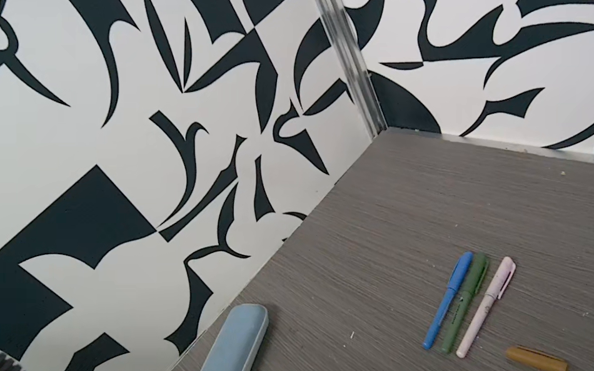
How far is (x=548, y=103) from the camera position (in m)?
0.618

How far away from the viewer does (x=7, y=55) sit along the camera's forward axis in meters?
0.549

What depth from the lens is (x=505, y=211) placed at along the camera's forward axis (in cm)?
58.4

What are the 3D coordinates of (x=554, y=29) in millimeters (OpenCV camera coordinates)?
(328, -182, 553)

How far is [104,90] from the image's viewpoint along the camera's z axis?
0.619 meters

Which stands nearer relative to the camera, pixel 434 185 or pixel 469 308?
pixel 469 308

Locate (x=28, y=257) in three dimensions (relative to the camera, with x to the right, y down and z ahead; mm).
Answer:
(-375, 98, 592)

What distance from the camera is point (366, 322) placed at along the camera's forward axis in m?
0.556

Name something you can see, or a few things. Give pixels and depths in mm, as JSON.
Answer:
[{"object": "pale blue case", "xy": [226, 370], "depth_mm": 567}, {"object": "mustard-orange cap", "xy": [537, 361], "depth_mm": 410}]

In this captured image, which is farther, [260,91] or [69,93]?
[260,91]

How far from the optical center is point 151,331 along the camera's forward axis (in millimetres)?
718

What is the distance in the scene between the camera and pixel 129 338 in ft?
2.282

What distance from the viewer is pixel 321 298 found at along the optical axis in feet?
2.058

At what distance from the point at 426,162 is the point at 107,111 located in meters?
0.512

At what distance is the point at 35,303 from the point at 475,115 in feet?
2.443

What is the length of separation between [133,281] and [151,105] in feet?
0.866

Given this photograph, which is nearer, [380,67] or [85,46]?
[85,46]

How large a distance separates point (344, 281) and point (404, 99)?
37.7 cm
